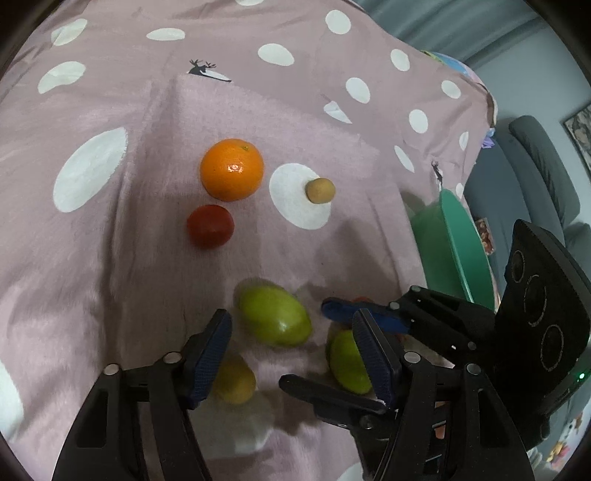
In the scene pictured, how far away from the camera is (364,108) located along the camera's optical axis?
0.397 meters

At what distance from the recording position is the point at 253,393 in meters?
0.125

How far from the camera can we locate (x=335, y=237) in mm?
215

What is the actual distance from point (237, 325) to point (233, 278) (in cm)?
3.2

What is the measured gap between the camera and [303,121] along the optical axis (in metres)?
0.219

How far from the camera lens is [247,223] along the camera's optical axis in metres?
0.171

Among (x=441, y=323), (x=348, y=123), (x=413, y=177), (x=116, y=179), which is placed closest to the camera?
(x=116, y=179)

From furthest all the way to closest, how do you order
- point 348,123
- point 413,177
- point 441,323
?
1. point 413,177
2. point 348,123
3. point 441,323

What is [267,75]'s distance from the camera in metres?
0.265

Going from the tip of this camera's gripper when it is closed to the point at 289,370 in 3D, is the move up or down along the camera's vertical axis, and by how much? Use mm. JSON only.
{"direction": "down", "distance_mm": 48}

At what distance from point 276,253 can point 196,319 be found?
0.258 ft

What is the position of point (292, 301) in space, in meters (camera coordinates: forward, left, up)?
(0.136, 0.001, -0.030)

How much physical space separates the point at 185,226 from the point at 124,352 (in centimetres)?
9.1

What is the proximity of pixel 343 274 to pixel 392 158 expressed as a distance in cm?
29.4

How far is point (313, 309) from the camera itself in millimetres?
174

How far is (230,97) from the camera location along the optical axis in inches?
6.90

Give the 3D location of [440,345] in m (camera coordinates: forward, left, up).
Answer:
(0.115, -0.094, -0.059)

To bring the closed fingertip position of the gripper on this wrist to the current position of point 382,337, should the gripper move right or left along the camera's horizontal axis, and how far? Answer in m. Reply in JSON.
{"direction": "right", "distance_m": 0.038}

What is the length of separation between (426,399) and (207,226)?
0.137 meters

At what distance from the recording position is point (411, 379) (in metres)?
0.062

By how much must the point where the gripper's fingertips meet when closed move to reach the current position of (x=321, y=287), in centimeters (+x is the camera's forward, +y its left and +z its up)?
(5.6, -2.4, 0.6)

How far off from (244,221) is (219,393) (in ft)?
0.398

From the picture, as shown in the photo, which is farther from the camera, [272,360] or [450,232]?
[450,232]

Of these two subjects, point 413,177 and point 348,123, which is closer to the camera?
point 348,123

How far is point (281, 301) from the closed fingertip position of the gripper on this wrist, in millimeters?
9

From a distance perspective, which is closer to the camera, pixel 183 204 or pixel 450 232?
pixel 183 204

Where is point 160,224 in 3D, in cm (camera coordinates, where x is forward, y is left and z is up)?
(13.1, 8.8, 1.9)
